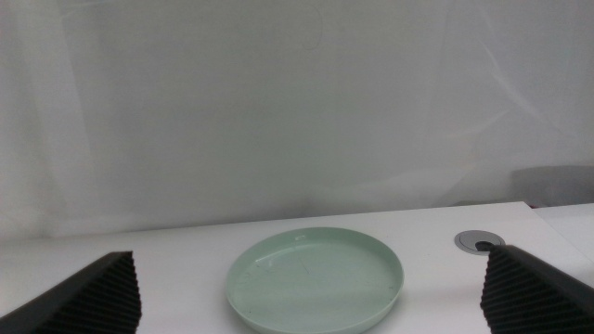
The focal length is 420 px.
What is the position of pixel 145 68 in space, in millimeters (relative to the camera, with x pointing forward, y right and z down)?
(539, -187, -130)

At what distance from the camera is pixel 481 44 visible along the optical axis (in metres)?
0.569

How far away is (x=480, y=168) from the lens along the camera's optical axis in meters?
0.637

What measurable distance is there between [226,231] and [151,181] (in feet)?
0.420

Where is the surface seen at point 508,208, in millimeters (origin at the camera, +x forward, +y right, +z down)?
(594, 306, 55)

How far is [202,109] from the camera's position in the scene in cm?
56.4

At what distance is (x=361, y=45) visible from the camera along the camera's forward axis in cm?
55.1

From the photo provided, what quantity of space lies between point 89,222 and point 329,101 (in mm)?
385

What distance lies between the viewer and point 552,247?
0.485 meters

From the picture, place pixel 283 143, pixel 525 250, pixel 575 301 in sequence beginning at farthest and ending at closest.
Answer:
pixel 283 143, pixel 525 250, pixel 575 301

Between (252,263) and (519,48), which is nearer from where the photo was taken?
(252,263)

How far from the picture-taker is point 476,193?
651mm

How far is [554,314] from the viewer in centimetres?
8.9

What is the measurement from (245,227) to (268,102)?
7.02 inches

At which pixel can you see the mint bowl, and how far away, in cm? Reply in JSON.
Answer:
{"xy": [317, 276], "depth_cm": 46.0}

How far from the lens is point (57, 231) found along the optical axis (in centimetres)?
61.1

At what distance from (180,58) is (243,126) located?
0.390 feet

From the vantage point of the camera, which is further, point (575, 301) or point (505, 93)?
point (505, 93)
